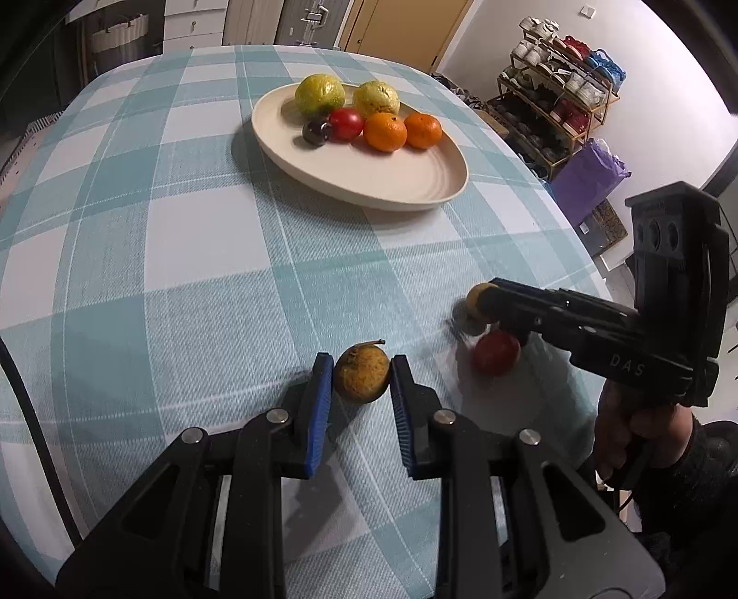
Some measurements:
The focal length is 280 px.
As the crow flies, the red fruit at (496, 352) to the purple bag at (590, 175) is 1496 millimetres.
As the crow flies, the shoe rack at (553, 92) to the spot at (207, 180) is 1884 millimetres.
As the crow flies, the cream oval plate at (369, 170) to the spot at (567, 180) is 1499 millimetres.
